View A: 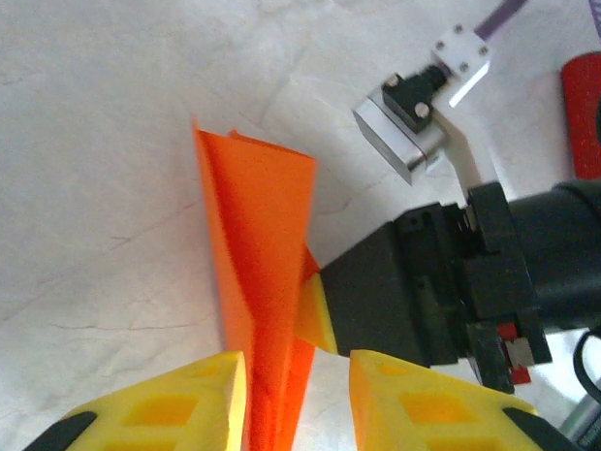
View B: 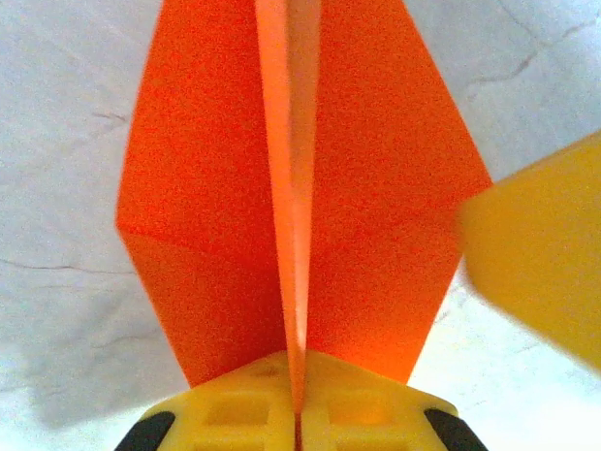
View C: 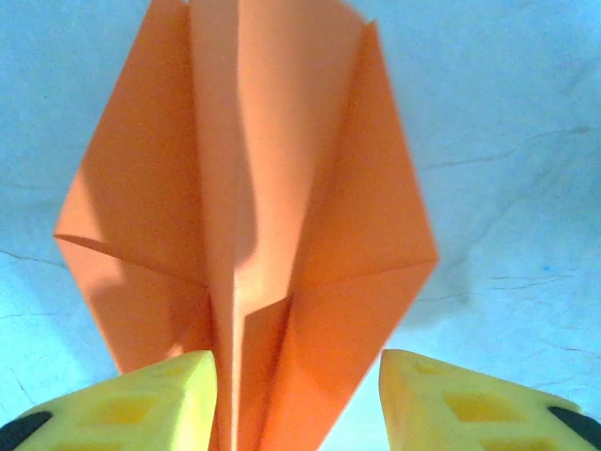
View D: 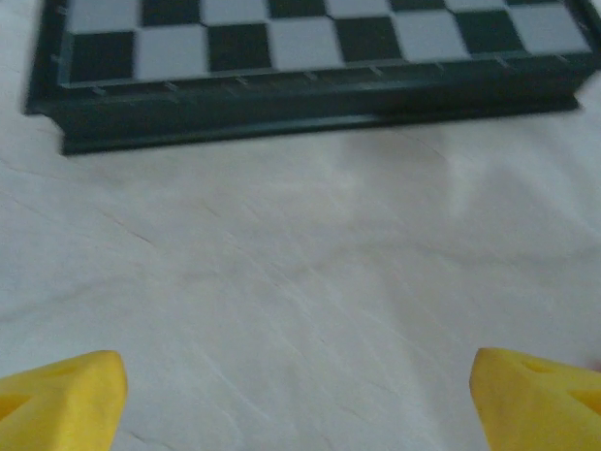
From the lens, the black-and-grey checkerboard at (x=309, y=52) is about 23 centimeters away.
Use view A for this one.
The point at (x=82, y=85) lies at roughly 17 centimeters from the camera.
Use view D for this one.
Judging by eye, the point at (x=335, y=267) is 22 centimeters from the camera.
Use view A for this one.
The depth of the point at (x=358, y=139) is 25 centimeters.
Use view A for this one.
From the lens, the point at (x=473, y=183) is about 15 centimeters away.
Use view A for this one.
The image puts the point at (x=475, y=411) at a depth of 6 centimeters.
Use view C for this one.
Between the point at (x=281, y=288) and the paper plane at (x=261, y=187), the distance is 3 centimeters.
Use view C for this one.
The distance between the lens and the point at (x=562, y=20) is 16 centimeters.
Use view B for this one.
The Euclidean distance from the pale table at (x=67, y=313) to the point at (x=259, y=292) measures 5 centimeters.
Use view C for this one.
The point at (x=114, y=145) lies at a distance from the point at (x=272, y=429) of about 10 centimeters.
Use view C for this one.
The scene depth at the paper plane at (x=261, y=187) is 11 centimeters.
